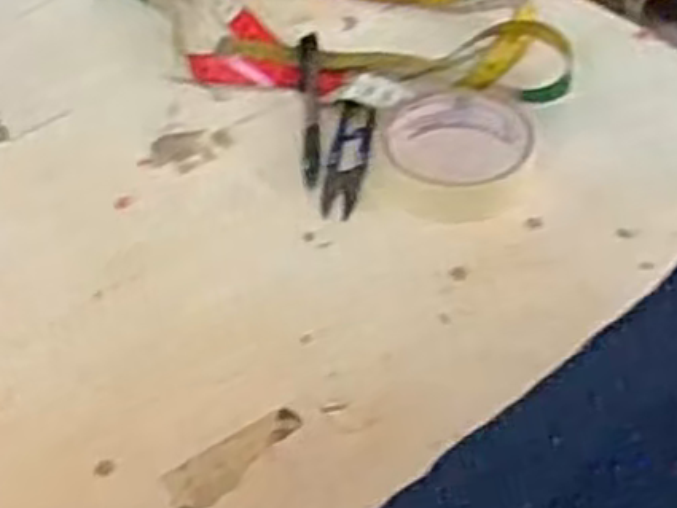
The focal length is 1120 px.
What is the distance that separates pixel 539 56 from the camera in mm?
666

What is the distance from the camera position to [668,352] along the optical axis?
0.400 meters

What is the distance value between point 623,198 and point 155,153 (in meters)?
0.262

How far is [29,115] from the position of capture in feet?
2.202

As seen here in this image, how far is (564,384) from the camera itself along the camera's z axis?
0.391m

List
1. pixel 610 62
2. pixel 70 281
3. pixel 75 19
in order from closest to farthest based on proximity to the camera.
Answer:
1. pixel 70 281
2. pixel 610 62
3. pixel 75 19

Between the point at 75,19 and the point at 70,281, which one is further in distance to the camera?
the point at 75,19

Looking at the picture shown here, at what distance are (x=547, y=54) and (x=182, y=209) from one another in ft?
0.776

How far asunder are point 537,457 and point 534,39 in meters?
0.350

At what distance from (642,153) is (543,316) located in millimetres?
131

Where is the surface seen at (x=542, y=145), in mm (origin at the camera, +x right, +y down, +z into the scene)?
(111, -59, 611)

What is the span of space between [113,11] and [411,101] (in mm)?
236

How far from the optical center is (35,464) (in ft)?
1.622

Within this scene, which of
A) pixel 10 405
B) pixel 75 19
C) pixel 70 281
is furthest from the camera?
pixel 75 19

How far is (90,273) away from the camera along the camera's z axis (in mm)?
573

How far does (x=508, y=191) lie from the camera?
0.591 meters

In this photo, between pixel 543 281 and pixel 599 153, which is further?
pixel 599 153

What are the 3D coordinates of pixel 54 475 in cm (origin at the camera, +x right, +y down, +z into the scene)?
(-12.4, 9.7, 49.0)

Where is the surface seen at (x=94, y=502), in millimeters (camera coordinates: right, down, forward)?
(-104, 106, 480)

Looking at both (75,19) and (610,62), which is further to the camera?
(75,19)

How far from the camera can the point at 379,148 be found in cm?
61.3

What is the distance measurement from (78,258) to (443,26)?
11.03 inches

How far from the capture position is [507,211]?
1.915ft
